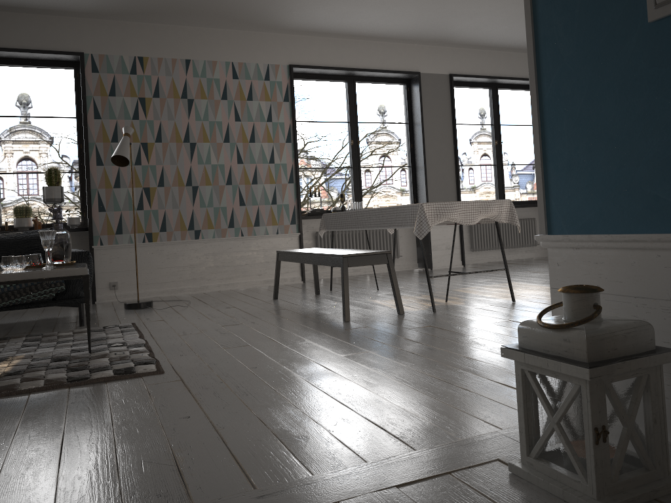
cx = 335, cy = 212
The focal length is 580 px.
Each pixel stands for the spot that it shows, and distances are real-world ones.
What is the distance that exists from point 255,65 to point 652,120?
19.1 ft

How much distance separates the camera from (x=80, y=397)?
2449 millimetres

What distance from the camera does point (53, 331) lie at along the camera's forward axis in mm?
4292

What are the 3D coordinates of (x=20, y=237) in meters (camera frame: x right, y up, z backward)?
(-2.62, -0.21, -4.83)

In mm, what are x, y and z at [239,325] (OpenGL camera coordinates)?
(-673, -800, -4067)

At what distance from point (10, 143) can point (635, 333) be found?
3734 centimetres

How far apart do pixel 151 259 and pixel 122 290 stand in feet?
1.40

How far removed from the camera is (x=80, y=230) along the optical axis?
6003 millimetres

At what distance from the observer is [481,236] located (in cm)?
821

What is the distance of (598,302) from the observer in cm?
141

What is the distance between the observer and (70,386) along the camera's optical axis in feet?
8.64

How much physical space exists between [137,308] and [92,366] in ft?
8.11

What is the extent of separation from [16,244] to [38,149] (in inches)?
1282

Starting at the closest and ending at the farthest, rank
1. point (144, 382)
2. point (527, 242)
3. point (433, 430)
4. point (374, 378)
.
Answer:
point (433, 430), point (374, 378), point (144, 382), point (527, 242)

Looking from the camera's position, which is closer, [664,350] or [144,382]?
[664,350]

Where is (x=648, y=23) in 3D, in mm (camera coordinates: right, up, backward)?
(792, 478, -1467)

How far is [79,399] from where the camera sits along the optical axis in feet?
7.94

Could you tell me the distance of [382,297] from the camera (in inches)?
203

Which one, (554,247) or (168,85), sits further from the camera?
(168,85)

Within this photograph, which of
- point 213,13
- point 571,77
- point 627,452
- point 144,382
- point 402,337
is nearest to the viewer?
point 627,452

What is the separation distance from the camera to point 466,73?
802 cm

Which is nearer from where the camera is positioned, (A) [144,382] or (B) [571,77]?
(B) [571,77]

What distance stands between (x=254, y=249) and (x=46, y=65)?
2.96 meters
